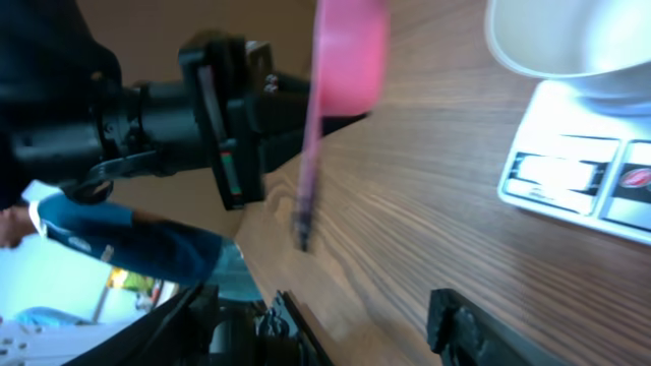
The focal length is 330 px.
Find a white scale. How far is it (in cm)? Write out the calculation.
Pixel: (577, 169)
Edges: (572, 221), (604, 115)
Size in the image = sqrt((604 - 572)^2 + (221 - 115)^2) = 111 px
True size ≈ 7.8 cm
Distance from the camera = focal length * true size / size in the image = 330 * 7.8 / 111 = 23.2 cm
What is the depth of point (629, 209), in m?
0.21
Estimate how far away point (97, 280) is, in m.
2.13
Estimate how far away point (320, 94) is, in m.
0.17
